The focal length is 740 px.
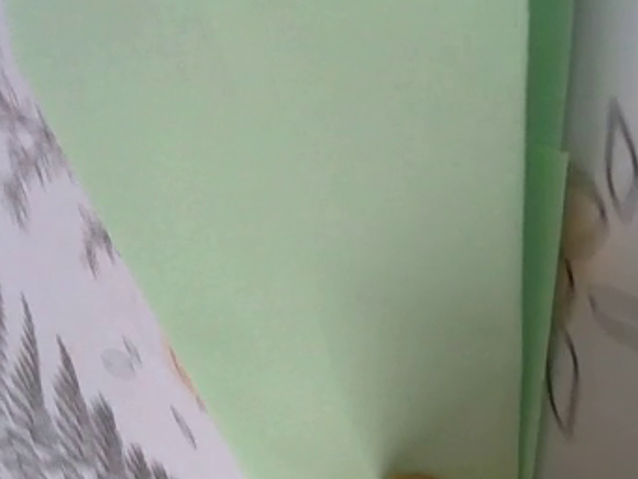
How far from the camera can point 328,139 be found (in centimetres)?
8.2

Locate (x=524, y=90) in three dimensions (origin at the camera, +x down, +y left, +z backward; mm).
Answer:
(-14, -19, -66)

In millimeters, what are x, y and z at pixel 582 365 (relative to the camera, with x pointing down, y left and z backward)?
(13, -26, -71)

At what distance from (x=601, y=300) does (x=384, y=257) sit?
2.4cm

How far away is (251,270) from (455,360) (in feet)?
0.102

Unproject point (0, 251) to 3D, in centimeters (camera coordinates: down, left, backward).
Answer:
(0.2, 6.3, -15.2)

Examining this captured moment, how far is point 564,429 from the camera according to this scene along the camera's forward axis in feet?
0.245

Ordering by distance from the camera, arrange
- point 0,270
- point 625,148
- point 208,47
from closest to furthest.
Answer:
point 625,148
point 208,47
point 0,270

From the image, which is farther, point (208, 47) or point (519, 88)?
point (208, 47)

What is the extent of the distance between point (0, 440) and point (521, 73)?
0.157m

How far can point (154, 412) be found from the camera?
12.8 centimetres

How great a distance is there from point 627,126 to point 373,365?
0.134ft

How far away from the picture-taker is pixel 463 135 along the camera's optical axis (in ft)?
0.234

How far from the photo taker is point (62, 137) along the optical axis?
123 millimetres

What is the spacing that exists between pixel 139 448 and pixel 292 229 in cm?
6.6

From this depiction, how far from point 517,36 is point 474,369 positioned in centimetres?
3.5

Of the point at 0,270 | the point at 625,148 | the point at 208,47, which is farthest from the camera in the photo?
the point at 0,270

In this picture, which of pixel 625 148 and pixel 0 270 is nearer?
pixel 625 148

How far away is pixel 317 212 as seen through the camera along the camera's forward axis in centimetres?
8.6

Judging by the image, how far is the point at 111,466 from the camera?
14.4 cm

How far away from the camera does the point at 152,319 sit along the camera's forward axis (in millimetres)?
122

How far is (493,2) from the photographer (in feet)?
0.216

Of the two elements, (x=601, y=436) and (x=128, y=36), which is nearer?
(x=601, y=436)
